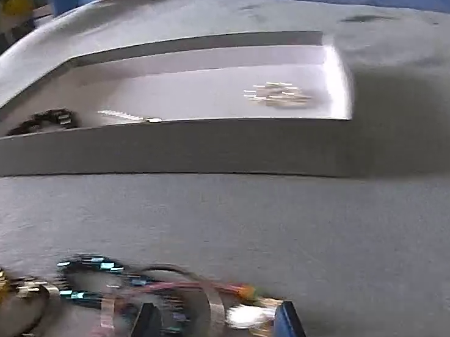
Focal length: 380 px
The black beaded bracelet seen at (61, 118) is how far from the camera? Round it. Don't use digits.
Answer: thirty-two centimetres
